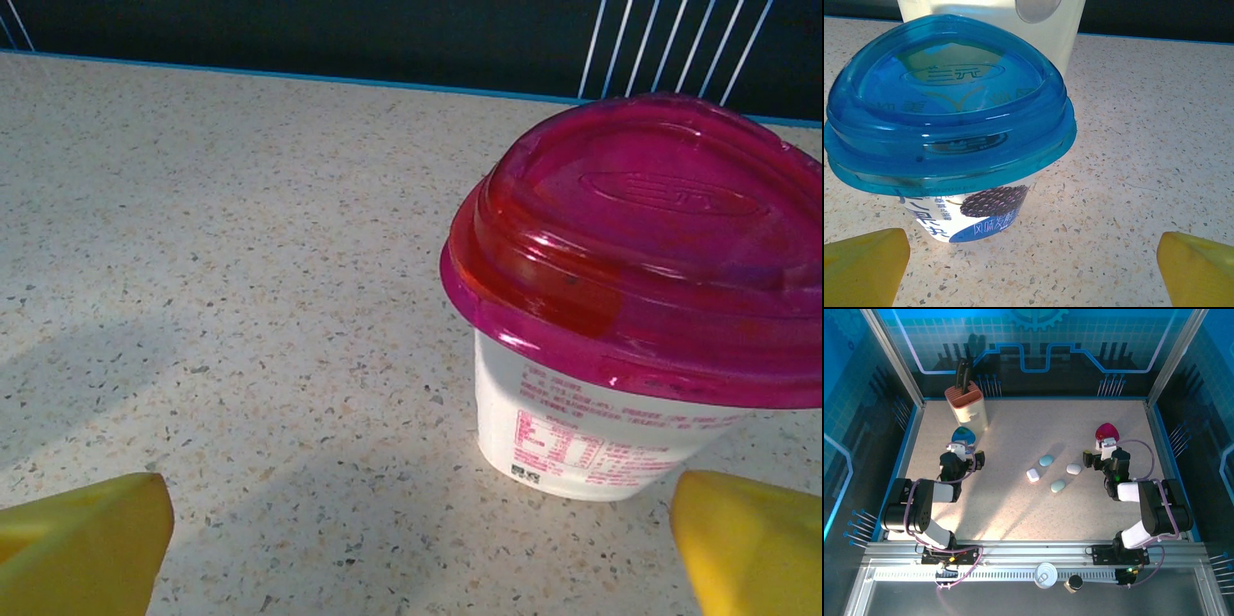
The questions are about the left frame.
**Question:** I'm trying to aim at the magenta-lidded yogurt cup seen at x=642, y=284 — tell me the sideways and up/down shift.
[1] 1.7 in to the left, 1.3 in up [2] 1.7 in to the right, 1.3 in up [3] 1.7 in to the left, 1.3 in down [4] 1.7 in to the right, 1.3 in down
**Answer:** [2] 1.7 in to the right, 1.3 in up

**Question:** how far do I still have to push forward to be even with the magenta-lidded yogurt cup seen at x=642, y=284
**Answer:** 0.9 in

